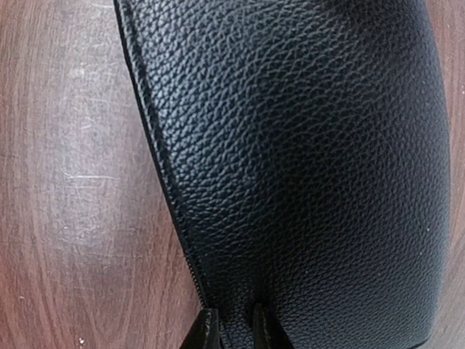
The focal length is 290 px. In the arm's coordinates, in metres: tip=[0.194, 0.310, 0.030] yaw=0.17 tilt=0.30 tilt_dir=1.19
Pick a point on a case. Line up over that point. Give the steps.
Case: at (312, 134)
Going straight down, the gripper lands at: (234, 314)
Error right in the picture ≈ 0.024 m
Error up in the picture ≈ 0.064 m
Picture right, in the arm's axes = (cos(yaw), sin(yaw)) = (cos(0.17), sin(0.17)) = (0.986, 0.169)
Picture up, in the arm's axes = (-sin(yaw), cos(yaw)) = (-0.169, 0.986)
Move = error right × picture right + error up × picture up = 0.024 × (0.986, 0.169) + 0.064 × (-0.169, 0.986) = (0.013, 0.067) m
Target = tip + move = (0.194, 0.310) + (0.013, 0.067) = (0.207, 0.377) m
Length of the move = √(0.013² + 0.067²) = 0.068 m
Lined up before the move (within 0.02 m)? 0.068 ≥ 0.02, so no
